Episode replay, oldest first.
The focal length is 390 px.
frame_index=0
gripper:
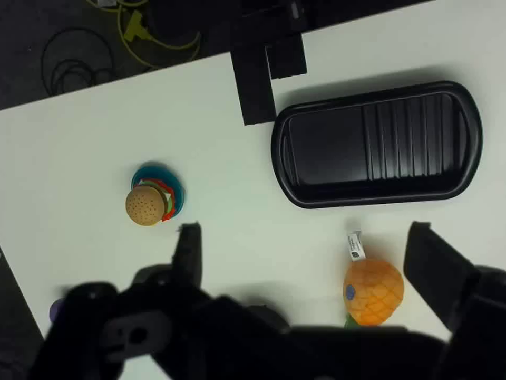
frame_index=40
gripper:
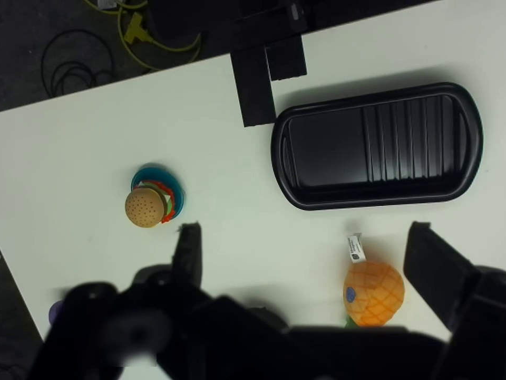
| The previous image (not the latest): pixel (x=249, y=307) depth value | 706 mm. |
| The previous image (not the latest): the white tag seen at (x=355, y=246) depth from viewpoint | 580 mm. |
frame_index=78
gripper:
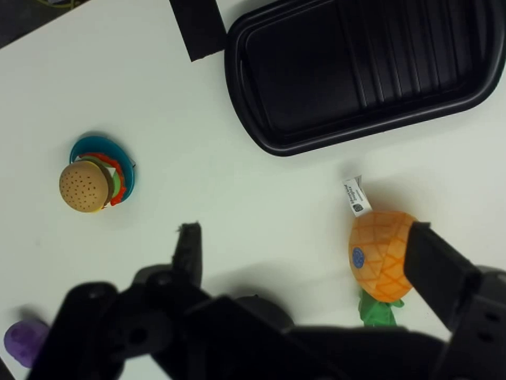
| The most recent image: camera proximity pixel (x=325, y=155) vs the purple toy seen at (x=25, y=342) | Pixel (x=325, y=155). |
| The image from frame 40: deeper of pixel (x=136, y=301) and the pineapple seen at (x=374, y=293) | The pineapple seen at (x=374, y=293). |
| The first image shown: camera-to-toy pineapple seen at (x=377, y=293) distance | 541 mm. |
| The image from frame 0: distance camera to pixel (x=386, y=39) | 494 mm. |
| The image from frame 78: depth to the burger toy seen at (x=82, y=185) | 472 mm. |
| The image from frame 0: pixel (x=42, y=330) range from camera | 923 mm. |
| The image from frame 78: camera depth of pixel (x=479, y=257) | 467 mm. |
